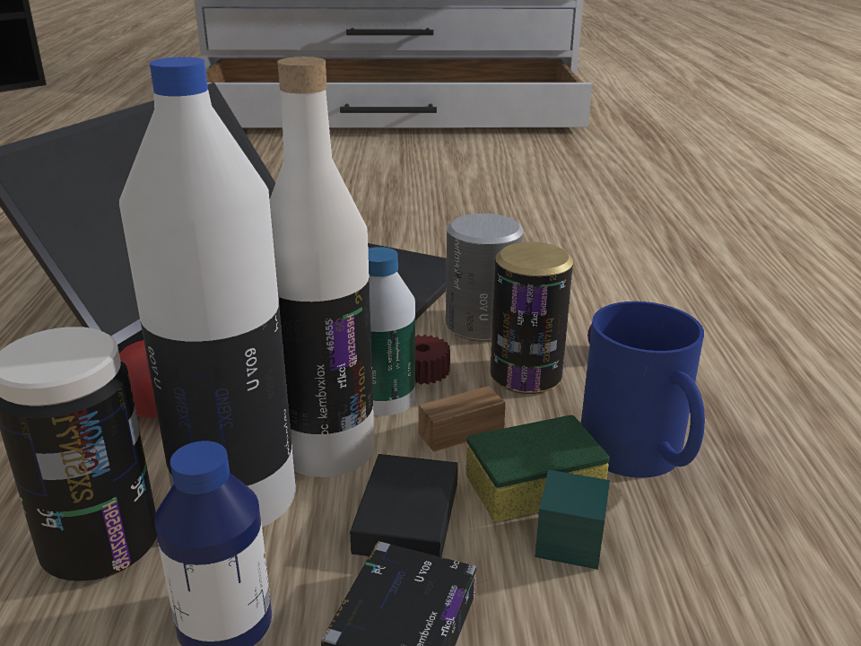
distance camera point [248, 613]
(A) 47.5 cm
(B) 33.3 cm
(A) 47.5 cm

distance camera the bottle at [391, 335]
(A) 135.8 cm
(B) 66.4 cm
(C) 32.5 cm
(D) 277.5 cm
(B) 66.4 cm

distance camera the block at [460, 417]
(A) 65.2 cm
(B) 93.7 cm
(A) 65.2 cm

distance camera the mug at [644, 388]
(A) 125.9 cm
(B) 27.7 cm
(C) 59.1 cm
(D) 13.0 cm
(C) 59.1 cm

distance camera point [253, 204]
(A) 90.4 cm
(B) 48.2 cm
(B) 48.2 cm

